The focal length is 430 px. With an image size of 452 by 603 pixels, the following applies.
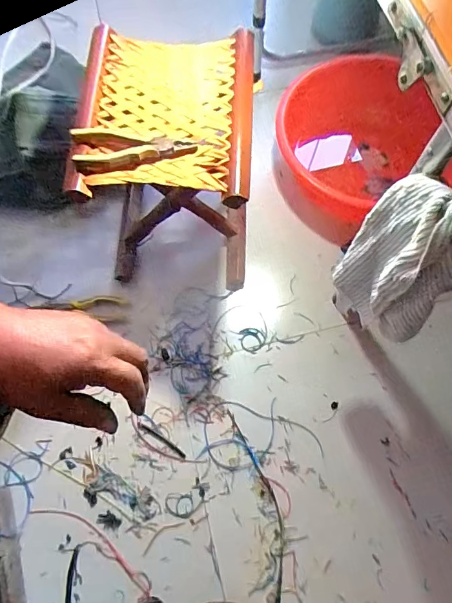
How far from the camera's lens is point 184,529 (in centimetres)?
70.3

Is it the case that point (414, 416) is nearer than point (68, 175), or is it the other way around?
point (68, 175)

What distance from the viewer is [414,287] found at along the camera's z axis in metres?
0.46

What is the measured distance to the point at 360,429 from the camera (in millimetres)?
752

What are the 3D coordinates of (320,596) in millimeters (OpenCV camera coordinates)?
(144, 450, 662)

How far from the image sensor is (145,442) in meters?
0.75

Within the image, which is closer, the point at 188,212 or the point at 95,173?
the point at 95,173

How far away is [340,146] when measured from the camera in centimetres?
131.5

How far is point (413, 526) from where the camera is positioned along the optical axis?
68.9 centimetres

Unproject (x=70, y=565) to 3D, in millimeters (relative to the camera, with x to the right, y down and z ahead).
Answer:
(-246, 415, 684)

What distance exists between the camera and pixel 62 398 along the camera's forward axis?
33.0cm

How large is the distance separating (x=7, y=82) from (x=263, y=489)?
117.1cm

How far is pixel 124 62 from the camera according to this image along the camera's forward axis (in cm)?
70.5

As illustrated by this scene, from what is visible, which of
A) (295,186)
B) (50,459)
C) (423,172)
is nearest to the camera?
(423,172)

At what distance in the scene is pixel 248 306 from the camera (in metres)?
0.84

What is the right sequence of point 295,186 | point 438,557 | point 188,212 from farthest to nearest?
point 295,186 > point 188,212 > point 438,557

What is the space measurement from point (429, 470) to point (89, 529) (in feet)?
1.86

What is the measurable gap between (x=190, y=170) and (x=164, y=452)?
467 millimetres

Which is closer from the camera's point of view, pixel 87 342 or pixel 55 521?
pixel 87 342

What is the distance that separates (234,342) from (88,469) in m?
0.33

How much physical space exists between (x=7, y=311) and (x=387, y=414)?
0.65 m

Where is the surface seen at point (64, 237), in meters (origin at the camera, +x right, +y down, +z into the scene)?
(-0.348, -0.137, 0.933)

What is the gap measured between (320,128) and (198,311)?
580mm
